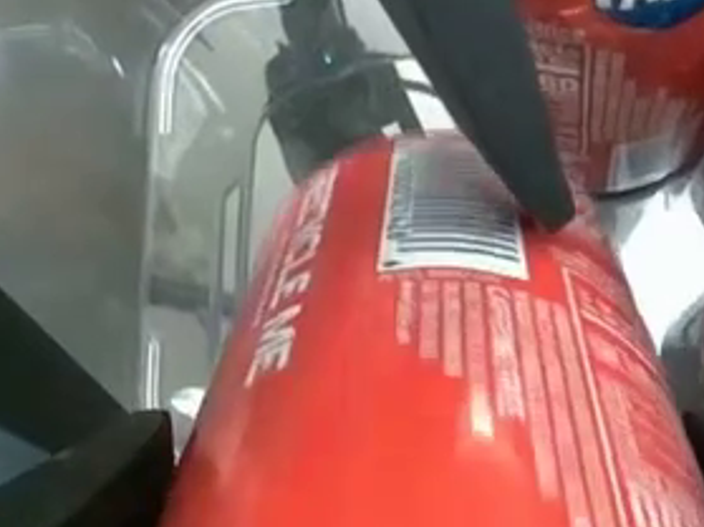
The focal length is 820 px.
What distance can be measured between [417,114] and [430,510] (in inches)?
7.19

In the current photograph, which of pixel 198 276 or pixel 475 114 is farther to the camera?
pixel 198 276

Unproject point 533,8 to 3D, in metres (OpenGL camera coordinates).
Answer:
(0.025, 0.035, -0.114)

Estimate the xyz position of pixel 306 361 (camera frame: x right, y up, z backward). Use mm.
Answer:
(-4, -10, -81)

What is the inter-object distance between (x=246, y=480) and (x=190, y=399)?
6.95 inches

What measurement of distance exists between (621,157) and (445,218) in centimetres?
6.4

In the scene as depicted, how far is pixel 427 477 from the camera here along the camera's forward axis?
2.50 inches

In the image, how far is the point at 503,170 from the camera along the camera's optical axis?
0.099 m

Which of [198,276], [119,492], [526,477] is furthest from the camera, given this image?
[198,276]

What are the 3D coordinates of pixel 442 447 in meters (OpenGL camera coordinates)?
(0.007, -0.015, -0.066)

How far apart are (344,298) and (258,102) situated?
0.168 metres

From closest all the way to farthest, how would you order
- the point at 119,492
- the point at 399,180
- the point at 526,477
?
the point at 526,477, the point at 119,492, the point at 399,180

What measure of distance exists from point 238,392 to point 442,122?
0.518 ft

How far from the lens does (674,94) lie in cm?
13.2

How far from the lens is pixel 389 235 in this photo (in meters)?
0.100

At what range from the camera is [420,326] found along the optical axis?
82 millimetres

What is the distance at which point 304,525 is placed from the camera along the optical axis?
0.062 metres

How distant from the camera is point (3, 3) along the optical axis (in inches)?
11.21

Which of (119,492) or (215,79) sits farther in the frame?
(215,79)

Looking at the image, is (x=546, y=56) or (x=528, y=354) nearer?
(x=528, y=354)

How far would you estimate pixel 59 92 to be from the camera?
0.893 feet

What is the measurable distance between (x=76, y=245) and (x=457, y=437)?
0.714 ft

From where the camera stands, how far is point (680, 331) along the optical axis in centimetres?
19.4
